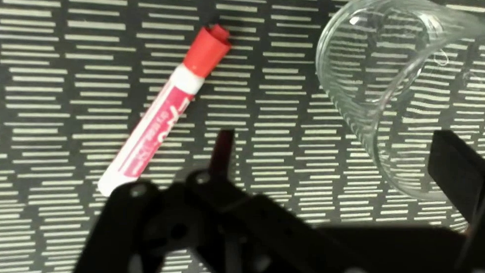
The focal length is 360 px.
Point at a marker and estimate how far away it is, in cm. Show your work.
Pixel: (162, 112)
Edges: (152, 103), (177, 120)
Size in the image = sqrt((177 - 152)**2 + (120 - 103)**2) = 30 px
Physical size ~ 1.7 cm
Distance from the camera = focal length * physical size / size in the image = 360 * 1.7 / 30 = 20.4 cm
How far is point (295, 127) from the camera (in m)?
0.239
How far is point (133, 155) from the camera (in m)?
0.208
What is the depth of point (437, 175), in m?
0.153
